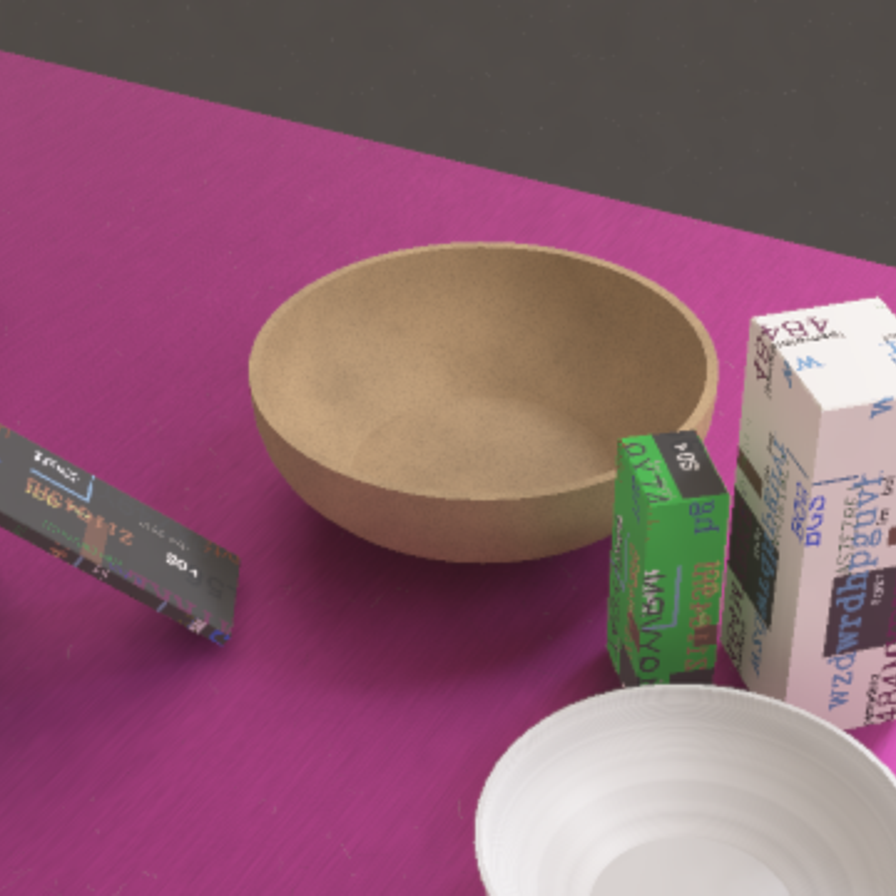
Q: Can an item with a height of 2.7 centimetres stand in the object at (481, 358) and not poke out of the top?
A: Yes
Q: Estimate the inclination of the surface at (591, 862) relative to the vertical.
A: About 62 degrees
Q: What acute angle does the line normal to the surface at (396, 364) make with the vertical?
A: About 41 degrees
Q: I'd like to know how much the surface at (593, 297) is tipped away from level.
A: About 80 degrees
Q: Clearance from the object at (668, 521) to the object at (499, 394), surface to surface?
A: About 2.5 centimetres
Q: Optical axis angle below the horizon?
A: About 36 degrees
